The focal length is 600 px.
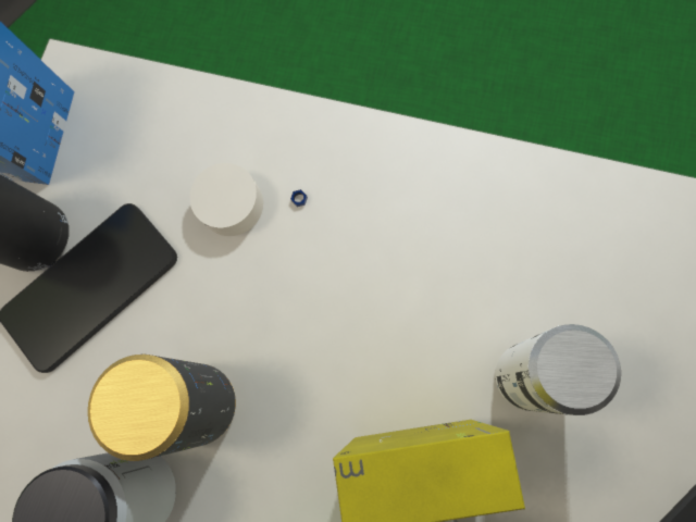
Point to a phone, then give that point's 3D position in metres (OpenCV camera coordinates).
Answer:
(87, 287), at (-0.224, 0.023, 0.517)

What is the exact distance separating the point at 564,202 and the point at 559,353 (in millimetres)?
197

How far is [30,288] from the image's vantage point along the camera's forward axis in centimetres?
52.1

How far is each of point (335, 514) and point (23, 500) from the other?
0.721ft

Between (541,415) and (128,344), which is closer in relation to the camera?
(541,415)

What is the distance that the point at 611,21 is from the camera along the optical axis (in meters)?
1.552

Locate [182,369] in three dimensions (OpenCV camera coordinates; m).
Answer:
(-0.110, 0.072, 0.397)

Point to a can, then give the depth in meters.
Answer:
(560, 372), 0.349 meters

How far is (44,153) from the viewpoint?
0.537 meters

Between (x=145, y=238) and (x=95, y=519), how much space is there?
236mm

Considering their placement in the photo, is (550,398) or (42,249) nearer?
(550,398)

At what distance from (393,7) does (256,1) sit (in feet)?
1.238

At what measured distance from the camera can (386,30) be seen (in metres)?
1.598

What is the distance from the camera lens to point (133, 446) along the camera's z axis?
0.372m

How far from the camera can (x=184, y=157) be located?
54.6cm

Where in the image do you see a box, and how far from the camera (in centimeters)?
(429, 474), 30.9 centimeters

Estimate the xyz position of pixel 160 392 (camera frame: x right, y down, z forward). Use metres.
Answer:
(-0.118, 0.083, 0.378)

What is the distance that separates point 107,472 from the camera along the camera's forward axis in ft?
1.294

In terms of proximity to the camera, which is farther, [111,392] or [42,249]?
[42,249]

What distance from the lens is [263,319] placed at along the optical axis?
1.664 ft
